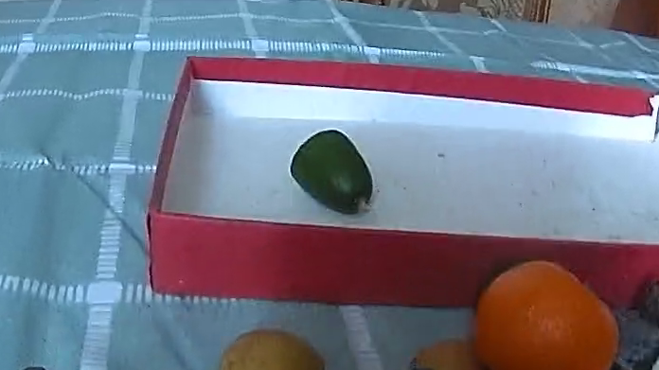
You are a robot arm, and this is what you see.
Query: Which direction, left or right from the camera's perspective, does the orange at (547, 337) travel if someone pushes it directly toward the green fruit at (327, 167)?
Result: Left
Query: Which side of the green fruit at (327, 167), left or right as the camera sees it, would you poke so that it slides farther from the orange at (547, 337)?
Result: Right
